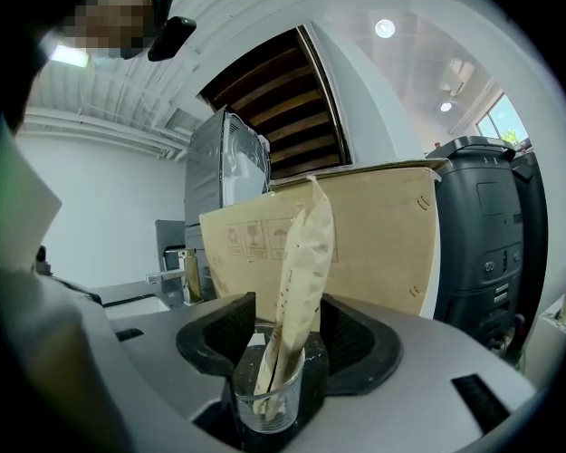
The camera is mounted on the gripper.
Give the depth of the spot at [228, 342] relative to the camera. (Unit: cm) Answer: 6.1
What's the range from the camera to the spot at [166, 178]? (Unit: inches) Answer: 73.1
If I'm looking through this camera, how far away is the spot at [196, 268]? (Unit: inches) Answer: 14.5
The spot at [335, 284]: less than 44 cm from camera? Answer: Yes
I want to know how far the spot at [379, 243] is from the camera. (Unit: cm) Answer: 15.2
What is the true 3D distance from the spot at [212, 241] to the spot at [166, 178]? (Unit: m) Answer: 2.508
